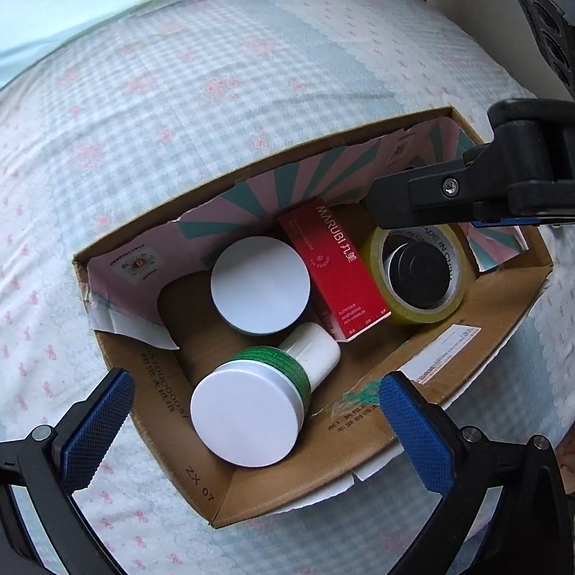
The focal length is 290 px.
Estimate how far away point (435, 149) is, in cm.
21.7
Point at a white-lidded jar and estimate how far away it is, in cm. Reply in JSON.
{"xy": [248, 408], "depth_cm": 15.6}
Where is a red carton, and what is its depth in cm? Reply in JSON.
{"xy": [348, 301], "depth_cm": 20.0}
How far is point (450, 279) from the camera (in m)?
0.206
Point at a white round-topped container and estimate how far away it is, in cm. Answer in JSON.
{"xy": [259, 278], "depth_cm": 19.7}
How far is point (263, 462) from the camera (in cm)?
15.6
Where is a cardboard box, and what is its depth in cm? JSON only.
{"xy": [225, 493], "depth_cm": 14.4}
